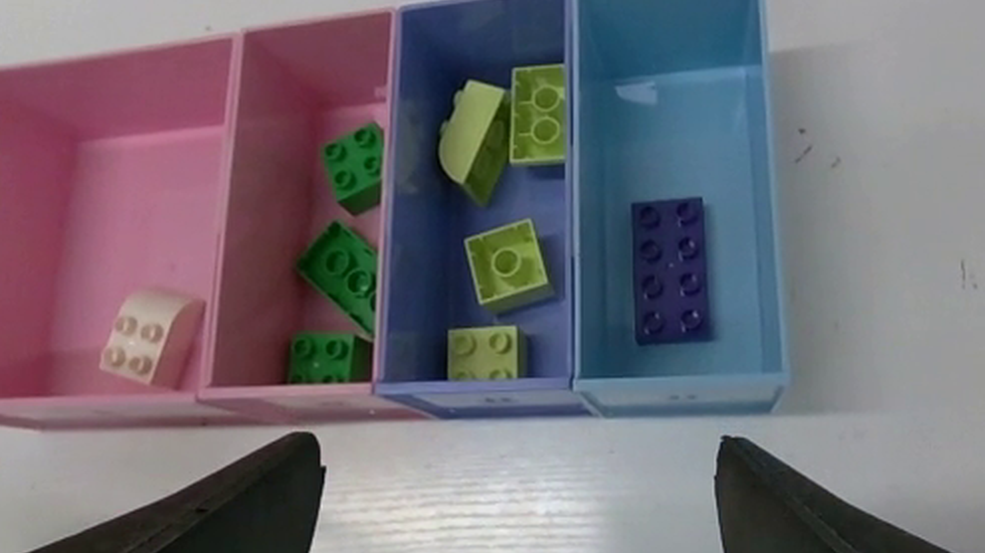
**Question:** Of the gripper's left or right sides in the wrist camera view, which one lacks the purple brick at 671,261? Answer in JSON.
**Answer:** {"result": "left"}

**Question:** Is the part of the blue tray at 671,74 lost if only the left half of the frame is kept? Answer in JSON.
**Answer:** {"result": "yes"}

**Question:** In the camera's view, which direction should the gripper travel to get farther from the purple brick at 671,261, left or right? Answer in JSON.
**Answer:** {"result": "left"}

